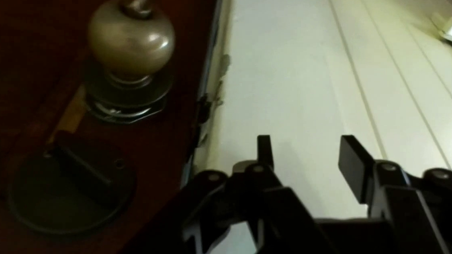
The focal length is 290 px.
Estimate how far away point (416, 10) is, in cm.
53.5
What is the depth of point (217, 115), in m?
0.209
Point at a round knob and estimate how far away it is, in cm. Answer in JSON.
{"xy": [131, 35], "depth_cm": 18.5}
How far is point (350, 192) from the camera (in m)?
0.207
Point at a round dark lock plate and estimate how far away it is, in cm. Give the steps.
Pixel: (72, 185)
Opposite edges: (21, 165), (118, 214)
Apparent size = √((118 − 21)² + (214 − 165)²) = 109 px
True size ≈ 6.2 cm
Depth = focal length × true size ÷ apparent size = 290 × 6.2 ÷ 109 = 16.5 cm
